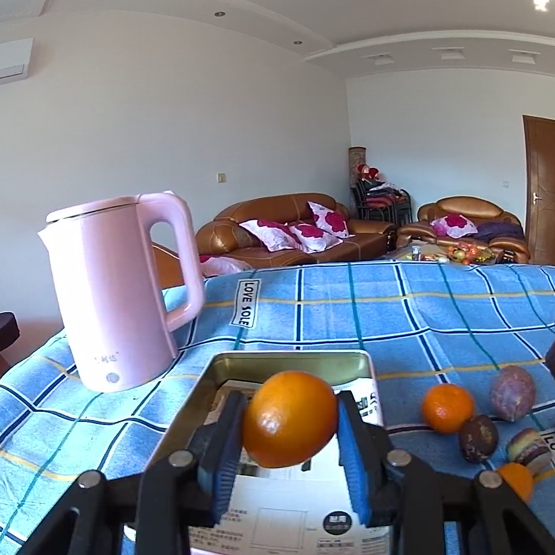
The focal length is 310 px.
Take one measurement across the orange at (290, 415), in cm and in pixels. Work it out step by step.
Real span ≈ 3.6 cm
Endpoints: (290, 370), (290, 466)
Span in the image = 466 − 370 = 96 px
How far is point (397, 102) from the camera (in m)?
3.451
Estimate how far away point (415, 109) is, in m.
3.366
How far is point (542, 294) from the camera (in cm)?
40.5
